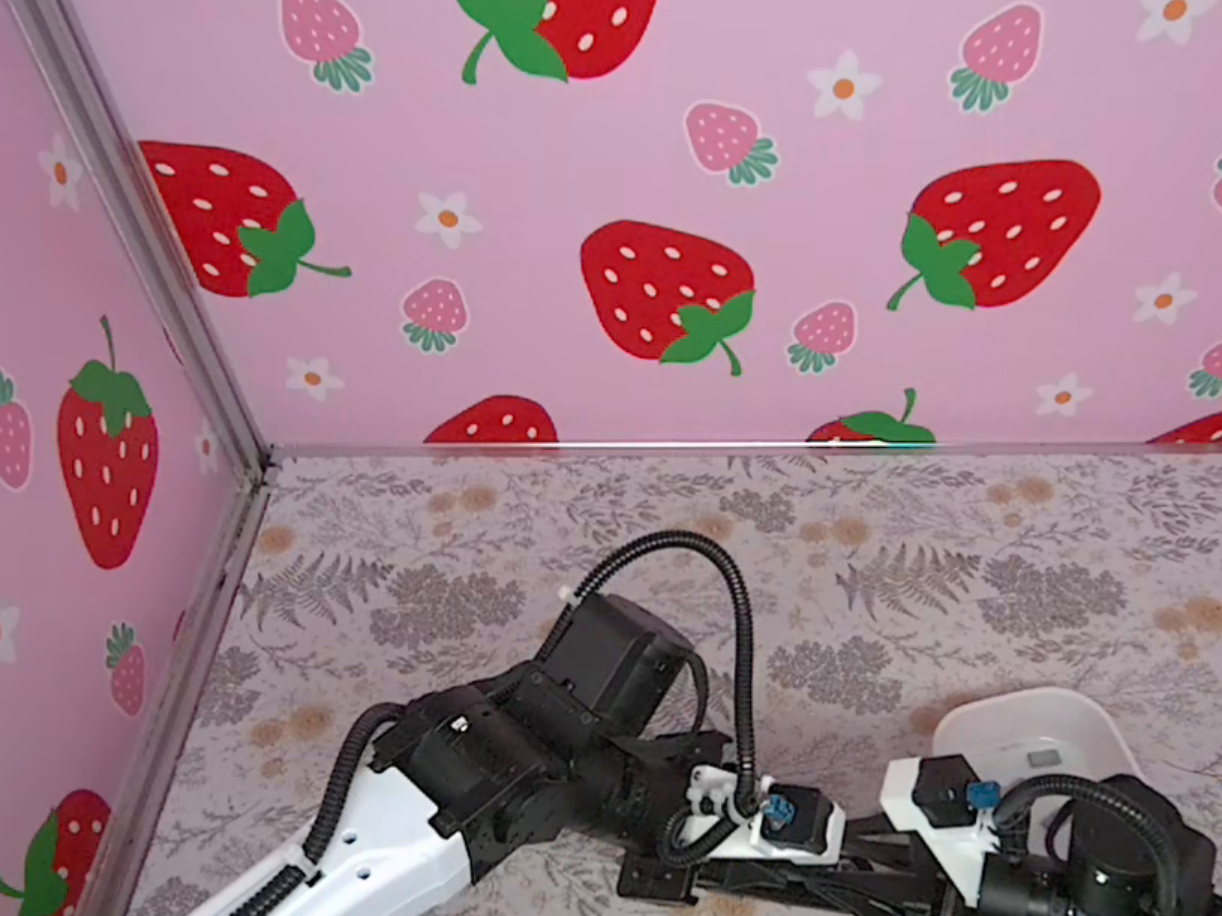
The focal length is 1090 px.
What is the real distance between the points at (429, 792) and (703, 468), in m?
0.766
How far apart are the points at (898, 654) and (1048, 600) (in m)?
0.173
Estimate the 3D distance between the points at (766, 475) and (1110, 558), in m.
0.376
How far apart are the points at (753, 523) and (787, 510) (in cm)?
4.4
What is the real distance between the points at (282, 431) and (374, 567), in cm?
23.3
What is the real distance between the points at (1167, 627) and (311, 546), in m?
0.884
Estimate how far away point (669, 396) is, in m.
1.215
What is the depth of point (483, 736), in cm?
52.4
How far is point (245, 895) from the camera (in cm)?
46.0
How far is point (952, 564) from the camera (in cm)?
114.4
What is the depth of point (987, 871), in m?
0.644
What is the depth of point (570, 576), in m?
1.131
